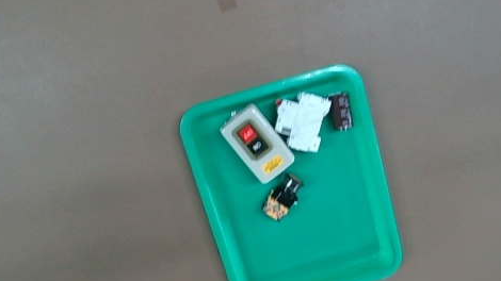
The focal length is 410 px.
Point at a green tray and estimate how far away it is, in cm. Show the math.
Location: (335, 244)
Edges: (207, 215), (382, 165)
Apparent size = √((382 − 207)² + (215 − 165)²) = 182 px
True size ≈ 26.6 cm
Depth = focal length × true size / apparent size = 410 × 26.6 / 182 = 59.9 cm
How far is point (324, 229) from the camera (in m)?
0.637
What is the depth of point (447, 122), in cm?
61.7
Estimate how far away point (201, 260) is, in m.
0.636
